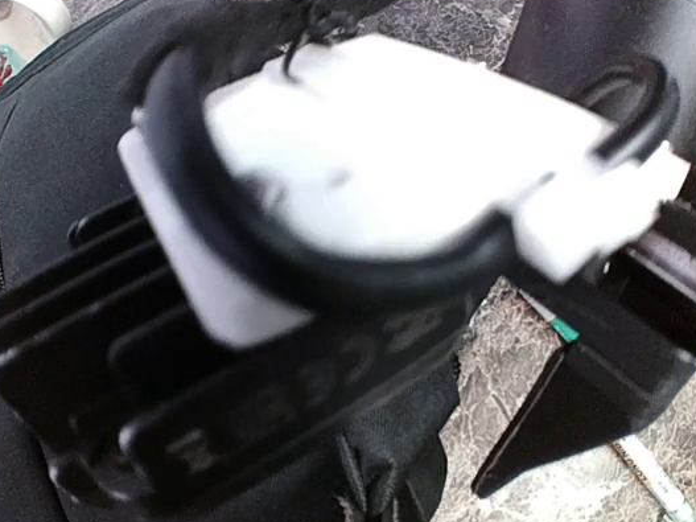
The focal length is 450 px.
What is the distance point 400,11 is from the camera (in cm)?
27.9

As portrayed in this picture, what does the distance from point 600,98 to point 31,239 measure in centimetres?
16.4

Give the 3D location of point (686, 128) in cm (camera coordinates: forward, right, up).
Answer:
(6.6, 6.3, 2.5)

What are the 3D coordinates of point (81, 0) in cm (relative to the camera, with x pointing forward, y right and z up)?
(34.7, -26.9, 25.8)

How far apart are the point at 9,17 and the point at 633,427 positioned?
338 millimetres

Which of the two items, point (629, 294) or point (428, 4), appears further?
point (428, 4)

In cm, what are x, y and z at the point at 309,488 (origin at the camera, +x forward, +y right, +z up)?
(10.1, -1.0, -5.6)

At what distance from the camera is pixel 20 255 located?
0.125m

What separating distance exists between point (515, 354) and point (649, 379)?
14.1cm

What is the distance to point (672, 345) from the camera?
0.204 feet

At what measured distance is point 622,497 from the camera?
170 millimetres

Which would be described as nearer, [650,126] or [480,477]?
[650,126]

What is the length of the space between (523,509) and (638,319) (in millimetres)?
153

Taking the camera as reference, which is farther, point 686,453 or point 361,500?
point 686,453

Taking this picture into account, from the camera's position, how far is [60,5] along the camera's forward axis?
0.190 metres

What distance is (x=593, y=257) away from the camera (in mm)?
72

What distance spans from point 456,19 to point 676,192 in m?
0.251

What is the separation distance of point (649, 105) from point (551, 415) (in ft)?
0.215

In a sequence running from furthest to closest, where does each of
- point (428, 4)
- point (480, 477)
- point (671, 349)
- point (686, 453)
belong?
point (428, 4) → point (686, 453) → point (480, 477) → point (671, 349)

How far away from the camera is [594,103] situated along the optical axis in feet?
0.239

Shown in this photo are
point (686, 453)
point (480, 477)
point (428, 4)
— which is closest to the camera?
point (480, 477)

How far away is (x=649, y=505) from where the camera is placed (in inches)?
6.52

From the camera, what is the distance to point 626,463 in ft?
0.574
